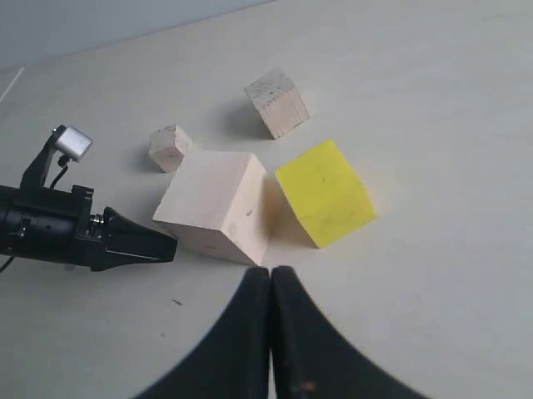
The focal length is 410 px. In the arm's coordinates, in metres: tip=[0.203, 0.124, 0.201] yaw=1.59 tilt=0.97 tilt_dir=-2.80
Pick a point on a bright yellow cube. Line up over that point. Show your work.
Bright yellow cube: pixel (325, 190)
Spot straight below the gripper: (394, 379)
Gap right in the picture ≈ -0.026 m
Gap up in the picture ≈ 0.138 m
Picture right, in the arm's axes = (cos(yaw), sin(yaw)) = (cos(1.59), sin(1.59)) = (-0.019, 1.000)
Picture up, in the arm's axes = (-sin(yaw), cos(yaw)) = (-1.000, -0.019)
Move = gap right · picture right + gap up · picture up = -0.026 · (-0.019, 1.000) + 0.138 · (-1.000, -0.019) = (-0.138, -0.029) m
New position = tip + move = (0.203, 0.124) + (-0.138, -0.029) = (0.065, 0.095) m
Length of the move = √((-0.138)² + (-0.029)²) = 0.141 m
Lined up before moving (within 0.02 m)? 0.141 ≥ 0.02, so no
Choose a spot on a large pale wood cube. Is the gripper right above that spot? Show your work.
Large pale wood cube: pixel (221, 204)
Spot straight below the gripper: (394, 379)
Gap right in the picture ≈ -0.114 m
Gap up in the picture ≈ 0.133 m
Picture right, in the arm's axes = (cos(yaw), sin(yaw)) = (cos(1.59), sin(1.59)) = (-0.019, 1.000)
Picture up, in the arm's axes = (-sin(yaw), cos(yaw)) = (-1.000, -0.019)
Move = gap right · picture right + gap up · picture up = -0.114 · (-0.019, 1.000) + 0.133 · (-1.000, -0.019) = (-0.131, -0.117) m
New position = tip + move = (0.203, 0.124) + (-0.131, -0.117) = (0.072, 0.007) m
Length of the move = √((-0.131)² + (-0.117)²) = 0.176 m
Lined up (within 0.02 m)? 0.176 ≥ 0.02, so no
